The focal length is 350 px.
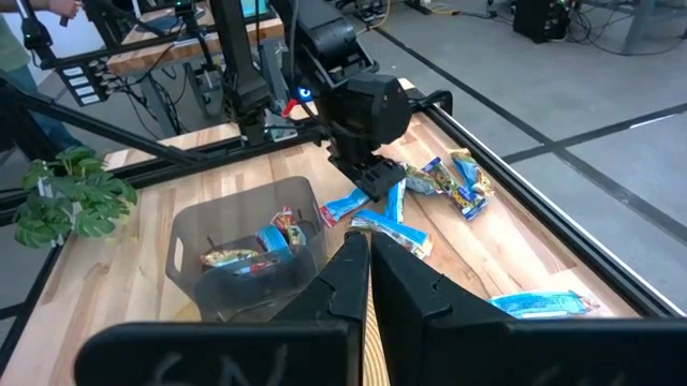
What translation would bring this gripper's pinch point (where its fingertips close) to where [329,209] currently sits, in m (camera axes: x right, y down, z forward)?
(-0.029, 0.011, 0.434)

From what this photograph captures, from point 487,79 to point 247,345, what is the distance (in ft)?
9.994

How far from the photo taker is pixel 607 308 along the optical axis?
1.261 ft

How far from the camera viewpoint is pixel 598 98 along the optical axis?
2.298m

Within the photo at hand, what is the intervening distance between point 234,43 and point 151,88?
1234 millimetres

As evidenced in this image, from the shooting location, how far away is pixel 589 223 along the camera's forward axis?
152.2cm

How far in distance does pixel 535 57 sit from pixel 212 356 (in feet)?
11.456

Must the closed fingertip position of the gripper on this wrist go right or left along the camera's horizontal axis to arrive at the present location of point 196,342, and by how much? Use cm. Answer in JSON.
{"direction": "left", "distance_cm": 2.5}

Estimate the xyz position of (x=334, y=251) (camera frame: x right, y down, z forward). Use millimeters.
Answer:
(-10, 87, 505)

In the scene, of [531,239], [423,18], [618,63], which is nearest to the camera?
[531,239]

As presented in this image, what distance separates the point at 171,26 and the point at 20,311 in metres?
1.678

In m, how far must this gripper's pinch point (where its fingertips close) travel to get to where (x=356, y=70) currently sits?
0.359

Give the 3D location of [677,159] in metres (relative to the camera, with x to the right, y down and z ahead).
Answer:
(1.707, -0.159, 1.755)

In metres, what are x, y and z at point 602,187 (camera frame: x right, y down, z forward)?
(1.268, -0.017, 1.677)

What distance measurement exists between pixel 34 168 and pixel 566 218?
0.802 metres

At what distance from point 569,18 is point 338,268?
3839 mm

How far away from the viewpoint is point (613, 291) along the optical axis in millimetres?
398

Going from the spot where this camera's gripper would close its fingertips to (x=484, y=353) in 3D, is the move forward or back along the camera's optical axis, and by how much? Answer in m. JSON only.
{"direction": "back", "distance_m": 0.067}

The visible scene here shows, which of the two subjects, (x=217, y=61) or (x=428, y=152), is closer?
(x=428, y=152)

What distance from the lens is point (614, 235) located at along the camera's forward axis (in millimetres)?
1455

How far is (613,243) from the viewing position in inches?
56.02

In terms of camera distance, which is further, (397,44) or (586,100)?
(397,44)

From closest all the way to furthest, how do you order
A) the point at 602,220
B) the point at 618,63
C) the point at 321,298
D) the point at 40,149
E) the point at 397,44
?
the point at 321,298 → the point at 40,149 → the point at 602,220 → the point at 618,63 → the point at 397,44

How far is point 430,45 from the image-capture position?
3451mm

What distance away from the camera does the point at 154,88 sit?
5.188 ft

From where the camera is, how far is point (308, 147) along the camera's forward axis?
28.52 inches

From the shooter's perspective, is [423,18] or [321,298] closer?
[321,298]
